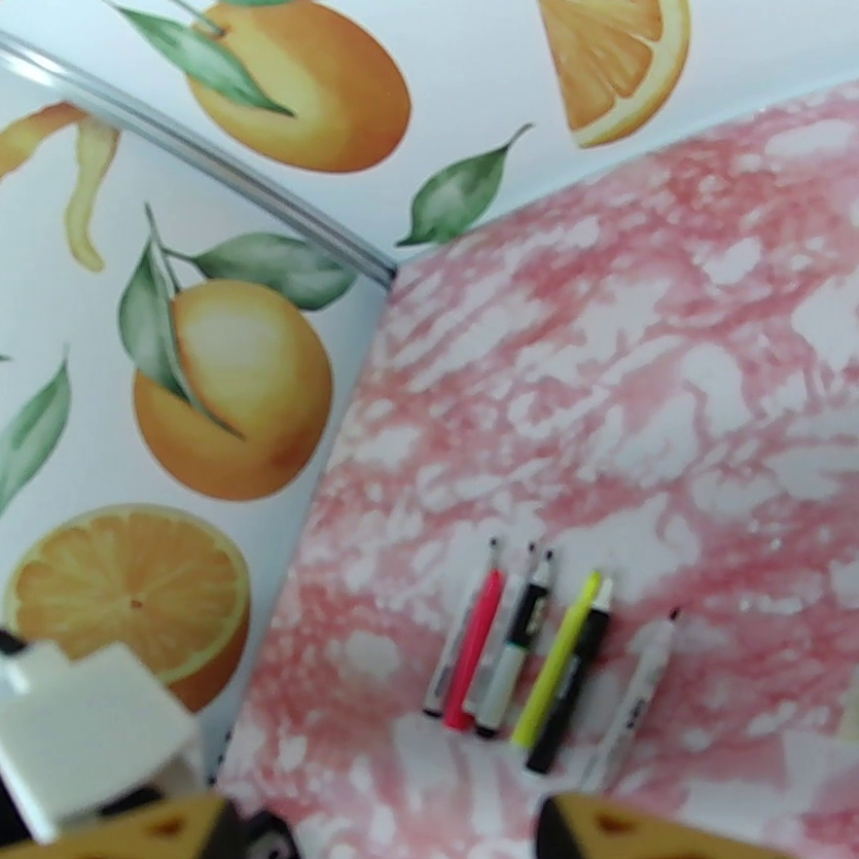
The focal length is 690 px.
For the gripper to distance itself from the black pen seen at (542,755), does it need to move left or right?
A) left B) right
A

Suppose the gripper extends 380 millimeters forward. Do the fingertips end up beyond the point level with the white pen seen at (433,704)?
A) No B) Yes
B

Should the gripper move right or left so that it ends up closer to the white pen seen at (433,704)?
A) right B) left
A

